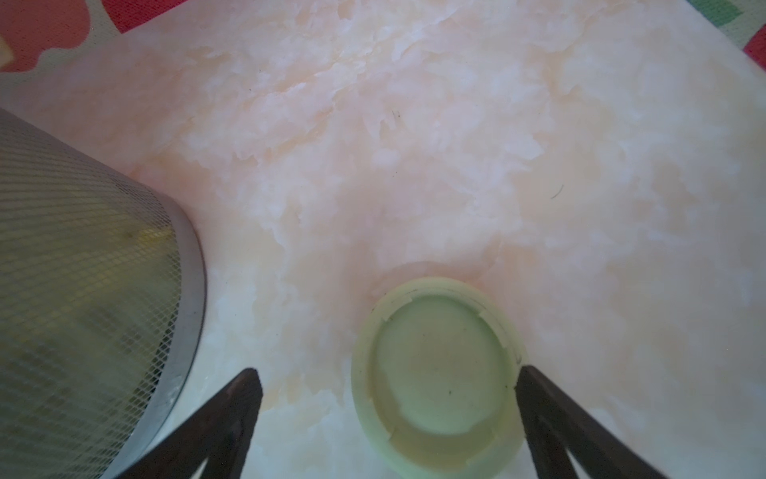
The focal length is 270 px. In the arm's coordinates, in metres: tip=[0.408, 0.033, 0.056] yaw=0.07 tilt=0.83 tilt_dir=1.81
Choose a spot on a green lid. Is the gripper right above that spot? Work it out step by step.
Green lid: at (439, 374)
Going straight down, the gripper lands at: (400, 370)
Error right in the image ~ 0.019 m
Error up in the image ~ -0.001 m
Image right, in the arm's axes = (cos(yaw), sin(yaw)) = (cos(0.07), sin(0.07)) = (0.998, 0.070)
Image up, in the arm's axes = (-sin(yaw), cos(yaw)) = (-0.070, 0.998)
Move = error right * image right + error up * image up = 0.019 * (0.998, 0.070) + (-0.001) * (-0.070, 0.998) = (0.019, 0.000) m
Goal = tip + move = (0.408, 0.033) + (0.019, 0.000) = (0.427, 0.033) m
Length of the move = sqrt(0.019**2 + 0.000**2) = 0.019 m
Lined up (within 0.02 m)? 0.019 < 0.02, so yes
